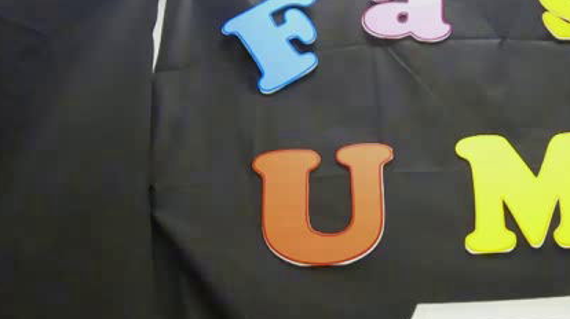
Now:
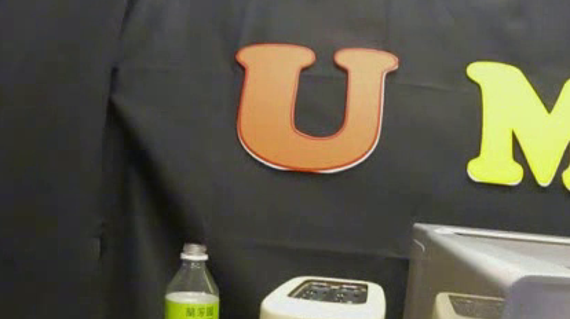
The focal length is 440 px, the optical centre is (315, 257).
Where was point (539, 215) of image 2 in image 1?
[535, 275]
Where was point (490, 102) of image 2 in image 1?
[480, 176]
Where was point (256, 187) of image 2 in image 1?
[286, 283]
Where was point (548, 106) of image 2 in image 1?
[534, 169]
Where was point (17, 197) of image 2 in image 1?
[85, 305]
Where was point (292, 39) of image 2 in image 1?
[297, 142]
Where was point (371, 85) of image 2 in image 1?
[371, 179]
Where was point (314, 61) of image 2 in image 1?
[319, 162]
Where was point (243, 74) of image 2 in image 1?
[260, 182]
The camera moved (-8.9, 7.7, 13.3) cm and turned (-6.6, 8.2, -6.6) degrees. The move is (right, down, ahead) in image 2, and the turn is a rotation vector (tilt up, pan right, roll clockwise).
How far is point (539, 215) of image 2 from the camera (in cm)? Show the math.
In image 1: (535, 275)
Lens distortion: too large to triangulate
Depth by eye ≈ 76.1 cm
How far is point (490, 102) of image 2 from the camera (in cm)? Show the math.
In image 1: (480, 176)
Lens distortion: too large to triangulate
Depth by eye ≈ 76.3 cm
